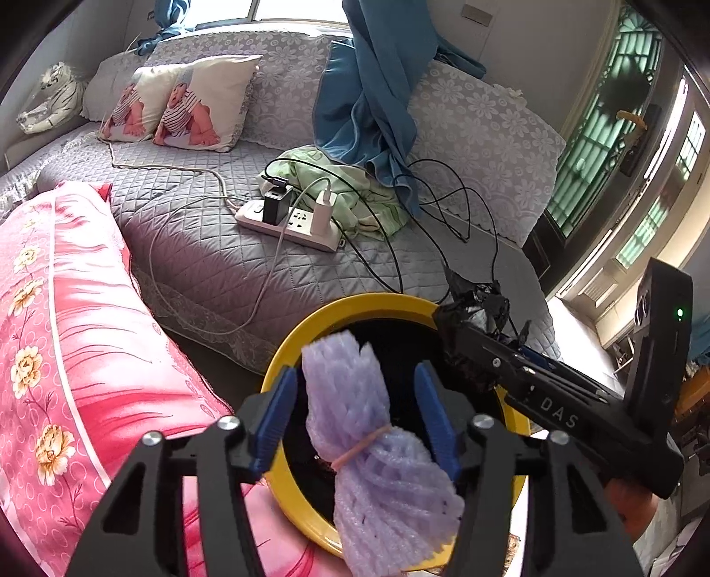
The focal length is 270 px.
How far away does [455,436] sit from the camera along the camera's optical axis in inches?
2.93

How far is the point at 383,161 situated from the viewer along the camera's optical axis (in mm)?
603

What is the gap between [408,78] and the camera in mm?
575

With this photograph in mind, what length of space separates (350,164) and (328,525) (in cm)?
62.7

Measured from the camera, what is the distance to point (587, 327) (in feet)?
4.91

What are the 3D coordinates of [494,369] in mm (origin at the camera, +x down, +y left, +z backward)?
(39, -81, -140)

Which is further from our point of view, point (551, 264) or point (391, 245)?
point (551, 264)

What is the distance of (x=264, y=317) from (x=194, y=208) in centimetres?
27.8

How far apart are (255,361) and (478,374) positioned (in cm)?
45.7

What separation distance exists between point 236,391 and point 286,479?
1.480 ft

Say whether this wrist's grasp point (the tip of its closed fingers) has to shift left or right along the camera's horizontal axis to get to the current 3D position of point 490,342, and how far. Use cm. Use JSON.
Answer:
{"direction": "right", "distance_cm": 8.3}

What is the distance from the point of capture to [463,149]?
27.25 inches

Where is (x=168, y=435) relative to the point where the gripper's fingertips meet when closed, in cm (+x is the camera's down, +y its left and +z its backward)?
(6.0, 13.2, -1.2)

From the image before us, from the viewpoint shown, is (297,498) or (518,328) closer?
(297,498)

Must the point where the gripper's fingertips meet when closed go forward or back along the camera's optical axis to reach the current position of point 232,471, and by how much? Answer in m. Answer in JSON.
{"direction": "back", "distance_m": 0.072}

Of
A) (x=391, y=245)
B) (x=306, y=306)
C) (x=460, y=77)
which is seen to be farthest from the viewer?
(x=460, y=77)

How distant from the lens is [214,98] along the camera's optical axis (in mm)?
613

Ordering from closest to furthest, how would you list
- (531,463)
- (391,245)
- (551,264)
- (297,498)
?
(531,463)
(297,498)
(391,245)
(551,264)

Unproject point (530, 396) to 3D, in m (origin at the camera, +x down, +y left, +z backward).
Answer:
(0.045, -0.083, -0.105)

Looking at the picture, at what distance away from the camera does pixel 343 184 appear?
0.53m

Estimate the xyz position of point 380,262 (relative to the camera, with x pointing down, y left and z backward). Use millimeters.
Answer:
(-73, -47, -499)

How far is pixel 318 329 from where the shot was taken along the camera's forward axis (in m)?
0.24

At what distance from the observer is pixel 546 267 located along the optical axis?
0.89 metres

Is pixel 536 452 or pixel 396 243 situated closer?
pixel 536 452

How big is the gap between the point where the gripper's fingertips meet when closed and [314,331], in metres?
0.12

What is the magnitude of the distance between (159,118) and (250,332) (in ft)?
3.31

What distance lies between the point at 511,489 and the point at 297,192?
55.2 cm
